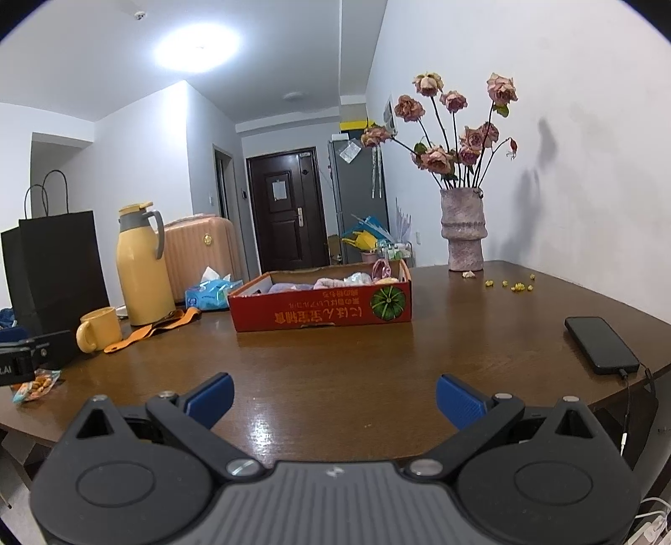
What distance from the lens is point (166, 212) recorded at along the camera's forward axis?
280.1 cm

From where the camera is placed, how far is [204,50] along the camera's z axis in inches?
77.15

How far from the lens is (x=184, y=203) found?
2789 millimetres

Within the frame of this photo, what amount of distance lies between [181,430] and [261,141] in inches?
214.41

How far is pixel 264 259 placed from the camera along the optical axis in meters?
5.164

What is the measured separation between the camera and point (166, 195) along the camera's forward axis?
2.757 m

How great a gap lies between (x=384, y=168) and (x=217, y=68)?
7.004 ft

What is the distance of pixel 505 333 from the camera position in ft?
1.377

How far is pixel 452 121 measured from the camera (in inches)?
45.98

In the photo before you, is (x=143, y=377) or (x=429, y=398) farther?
(x=143, y=377)

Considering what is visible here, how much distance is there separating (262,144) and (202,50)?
2708mm

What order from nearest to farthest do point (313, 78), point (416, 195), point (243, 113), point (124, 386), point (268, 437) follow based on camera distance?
1. point (268, 437)
2. point (124, 386)
3. point (416, 195)
4. point (313, 78)
5. point (243, 113)

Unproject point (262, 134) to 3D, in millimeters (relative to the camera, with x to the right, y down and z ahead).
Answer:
(-1243, -2821, 4576)

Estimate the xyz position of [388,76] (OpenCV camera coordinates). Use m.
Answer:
(0.422, -1.864, 2.050)

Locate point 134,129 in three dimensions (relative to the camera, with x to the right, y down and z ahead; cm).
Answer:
(-226.5, -193.9, 254.1)

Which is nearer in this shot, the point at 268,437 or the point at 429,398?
the point at 268,437

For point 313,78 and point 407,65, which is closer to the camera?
point 407,65

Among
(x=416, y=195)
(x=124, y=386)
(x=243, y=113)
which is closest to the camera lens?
(x=124, y=386)

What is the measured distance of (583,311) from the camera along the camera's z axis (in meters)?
0.442

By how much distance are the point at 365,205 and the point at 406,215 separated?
95.6 cm

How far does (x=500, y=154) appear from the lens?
0.850 meters

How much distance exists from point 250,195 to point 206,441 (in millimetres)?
5343

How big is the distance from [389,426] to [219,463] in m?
0.238
